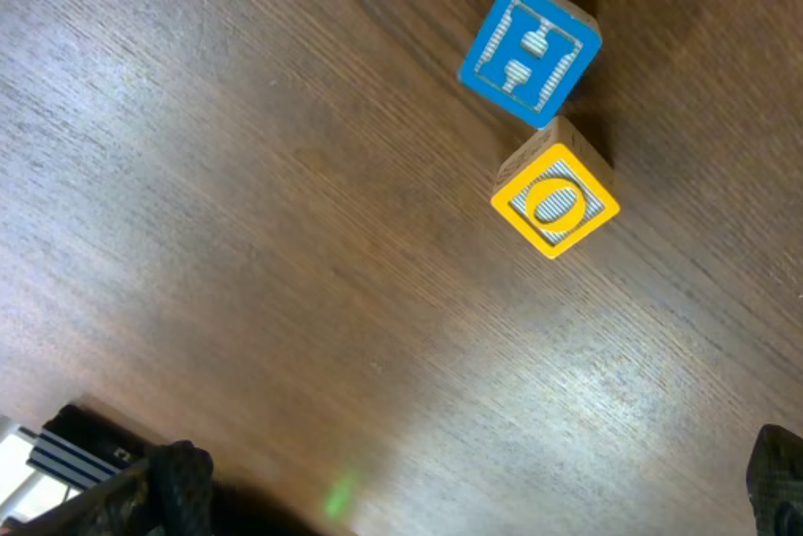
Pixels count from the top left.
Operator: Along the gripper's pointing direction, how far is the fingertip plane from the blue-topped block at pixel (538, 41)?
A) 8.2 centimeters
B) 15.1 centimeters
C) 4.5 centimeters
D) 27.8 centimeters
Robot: A)
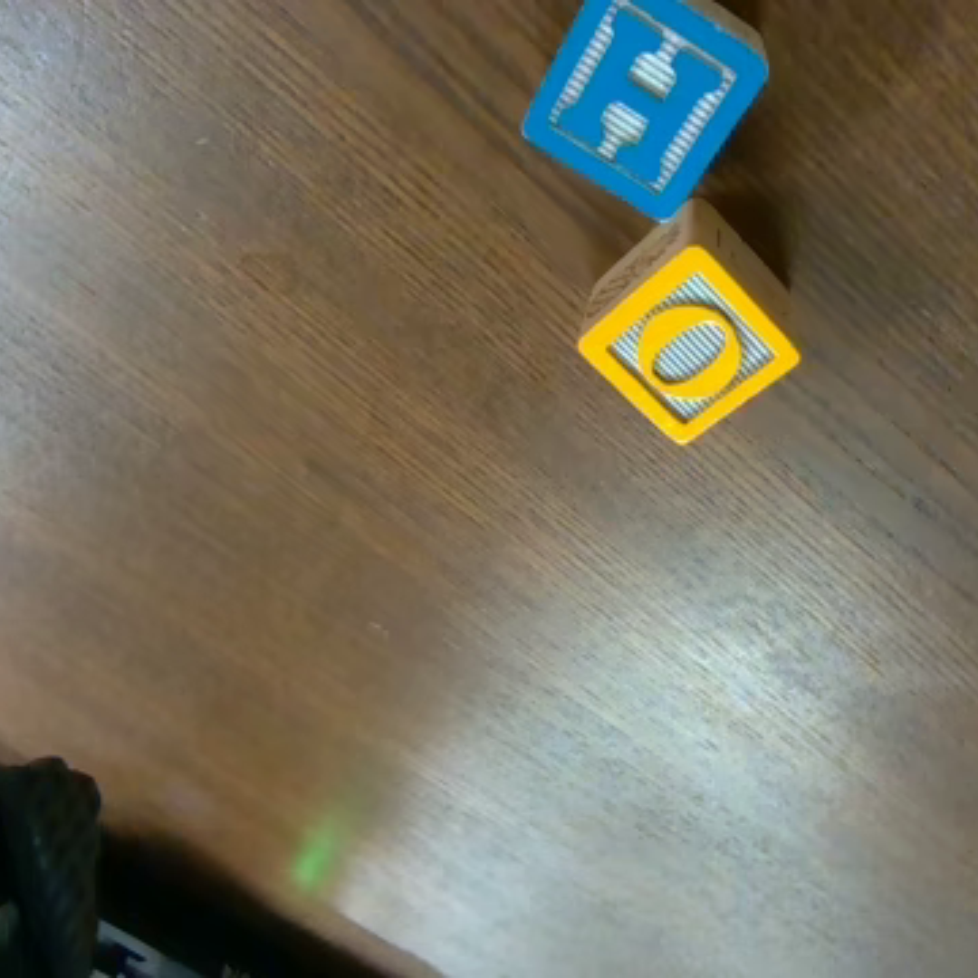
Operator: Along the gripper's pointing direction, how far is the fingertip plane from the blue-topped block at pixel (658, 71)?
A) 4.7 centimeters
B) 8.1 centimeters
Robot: B)
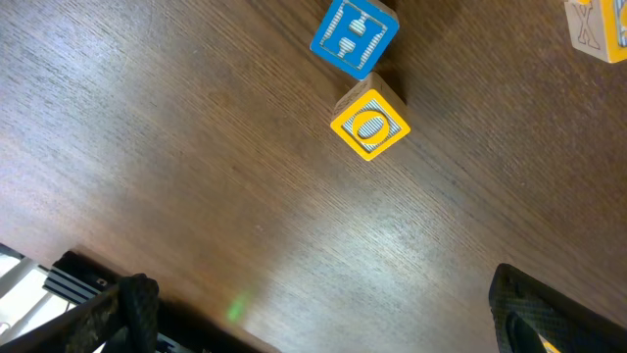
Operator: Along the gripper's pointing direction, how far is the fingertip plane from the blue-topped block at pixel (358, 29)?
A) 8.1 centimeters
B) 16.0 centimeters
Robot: A)
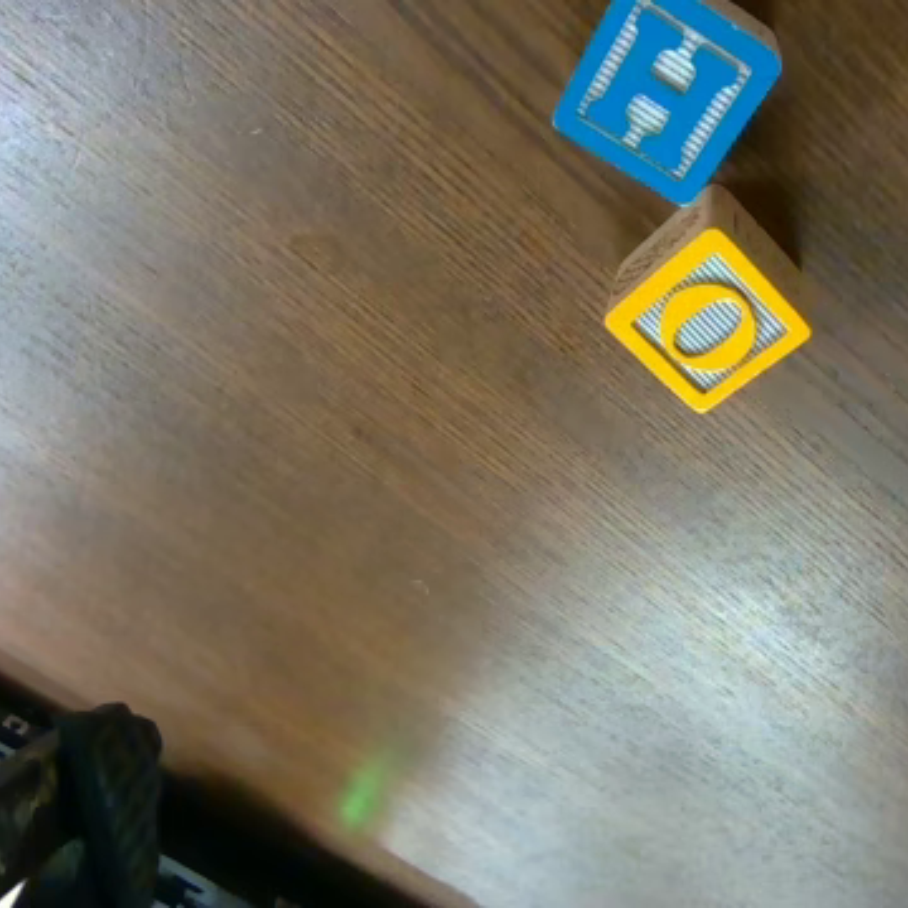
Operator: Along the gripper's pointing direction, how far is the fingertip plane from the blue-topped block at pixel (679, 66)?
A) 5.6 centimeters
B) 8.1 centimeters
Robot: B)
